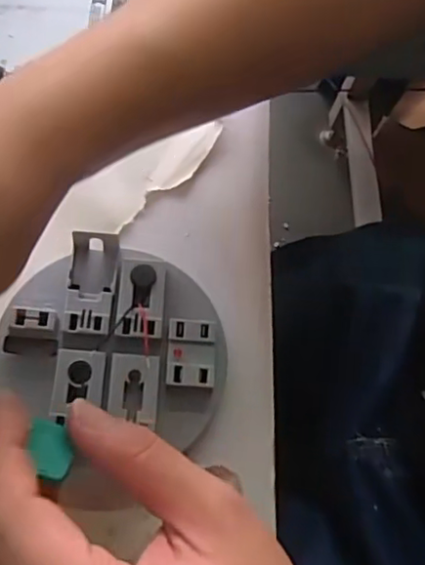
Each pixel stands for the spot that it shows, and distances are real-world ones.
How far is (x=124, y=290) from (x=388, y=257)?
0.249 meters

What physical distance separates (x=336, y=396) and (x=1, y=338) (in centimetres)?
23.0

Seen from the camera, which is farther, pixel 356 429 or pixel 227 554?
pixel 356 429

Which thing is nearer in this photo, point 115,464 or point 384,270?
point 115,464

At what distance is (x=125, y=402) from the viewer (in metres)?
0.265

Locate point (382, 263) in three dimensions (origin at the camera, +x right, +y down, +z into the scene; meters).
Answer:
(0.121, -0.015, 0.458)

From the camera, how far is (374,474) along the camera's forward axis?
1.302 feet

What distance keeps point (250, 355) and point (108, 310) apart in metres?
0.070

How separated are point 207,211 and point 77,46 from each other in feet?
0.427

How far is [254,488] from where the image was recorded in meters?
0.273

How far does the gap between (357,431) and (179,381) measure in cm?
18.1

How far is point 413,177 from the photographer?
1085 mm

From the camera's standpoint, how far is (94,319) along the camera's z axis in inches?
10.80

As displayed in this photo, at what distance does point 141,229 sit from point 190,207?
29mm

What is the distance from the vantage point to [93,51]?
8.35 inches

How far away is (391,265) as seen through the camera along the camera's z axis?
17.92 inches

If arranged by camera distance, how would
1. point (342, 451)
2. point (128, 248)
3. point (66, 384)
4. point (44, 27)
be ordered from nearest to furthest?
point (66, 384), point (128, 248), point (44, 27), point (342, 451)

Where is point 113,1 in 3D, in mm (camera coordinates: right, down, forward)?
(-63, -179, 374)

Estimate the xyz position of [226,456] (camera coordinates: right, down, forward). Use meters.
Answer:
(0.005, 0.074, 0.274)

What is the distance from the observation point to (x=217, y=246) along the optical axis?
1.044 ft

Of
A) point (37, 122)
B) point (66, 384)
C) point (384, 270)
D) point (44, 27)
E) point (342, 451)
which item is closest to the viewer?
point (37, 122)

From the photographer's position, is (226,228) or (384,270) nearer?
(226,228)

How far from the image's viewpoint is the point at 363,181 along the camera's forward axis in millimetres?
1094
